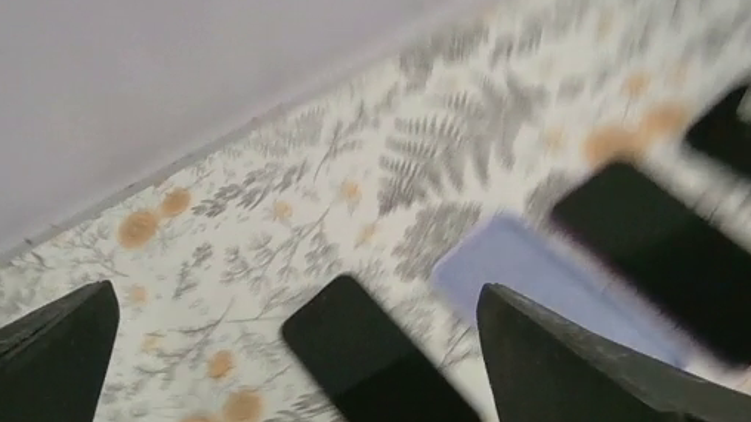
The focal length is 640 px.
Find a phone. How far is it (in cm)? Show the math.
Pixel: (413, 419)
Edge pixels: (341, 414), (417, 348)
Apparent size = √((417 − 341)² + (414 − 348)²) = 101 px
Physical size ≈ 6.6 cm
Distance = focal length × physical size ÷ apparent size = 640 × 6.6 ÷ 101 = 41.8 cm
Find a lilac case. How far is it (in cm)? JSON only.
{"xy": [504, 256], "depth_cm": 42.8}
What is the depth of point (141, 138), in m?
0.567
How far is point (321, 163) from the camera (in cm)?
52.9
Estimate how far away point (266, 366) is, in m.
0.452
